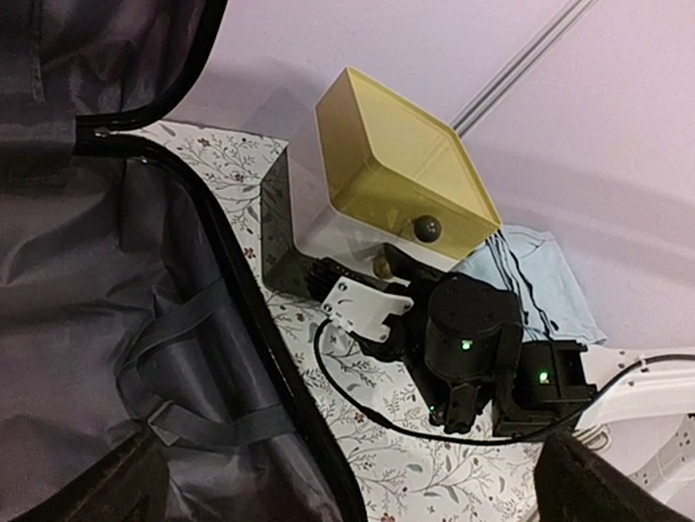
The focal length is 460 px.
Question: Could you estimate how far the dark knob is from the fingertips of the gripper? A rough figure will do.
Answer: The gap between the jaw tips and the dark knob is about 384 millimetres.

